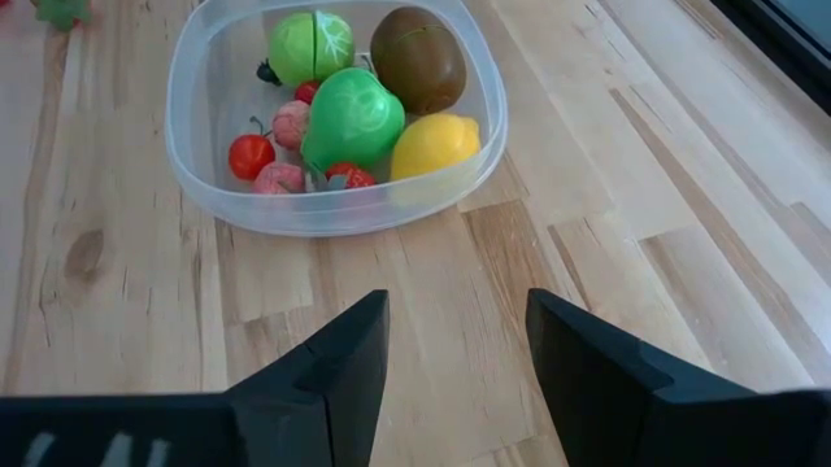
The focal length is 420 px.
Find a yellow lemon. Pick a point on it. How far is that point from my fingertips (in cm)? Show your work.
Where the fingertips would meet: pixel (464, 307), depth ≈ 10.9 cm
Yellow lemon: pixel (436, 143), depth ≈ 20.7 cm
Ahead = object depth - fingertip depth = 20.7 - 10.9 = 9.8 cm
Right of the fingertips ≈ -0.4 cm
Down from the fingertips ≈ -6.4 cm
Straight-line distance = √(ahead² + right² + down²) = √(9.8² + (-0.4)² + (-6.4)²) = 11.7 cm
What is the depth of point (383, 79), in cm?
23.7
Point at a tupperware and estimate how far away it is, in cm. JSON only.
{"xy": [217, 95], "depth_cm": 27.2}
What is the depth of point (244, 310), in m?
0.206
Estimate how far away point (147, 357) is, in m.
0.193
